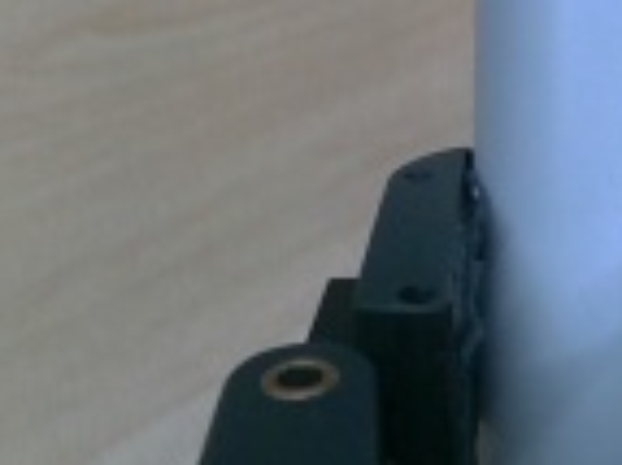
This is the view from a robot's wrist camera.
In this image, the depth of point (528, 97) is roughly 88 millimeters.
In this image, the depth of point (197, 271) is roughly 233 millimeters.
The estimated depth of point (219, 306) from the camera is 228 millimeters.
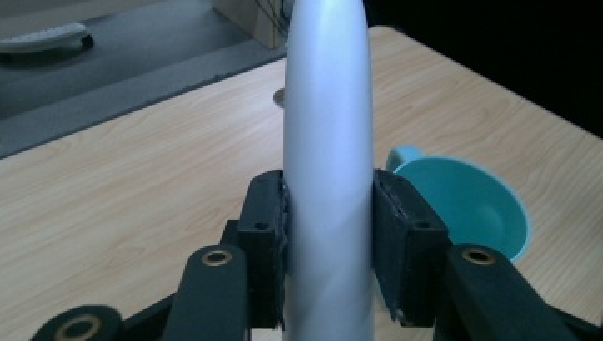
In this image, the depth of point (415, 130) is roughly 425 millimeters.
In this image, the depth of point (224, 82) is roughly 475 millimeters.
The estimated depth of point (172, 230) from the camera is 316 millimeters.
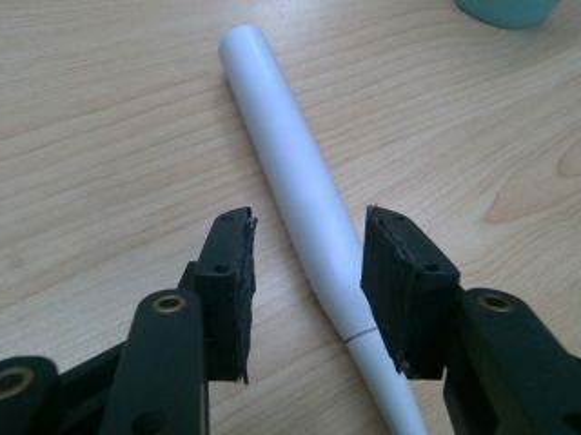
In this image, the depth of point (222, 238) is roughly 87 millimeters.
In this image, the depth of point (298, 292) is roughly 155 millimeters.
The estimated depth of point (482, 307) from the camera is 70 millimeters.
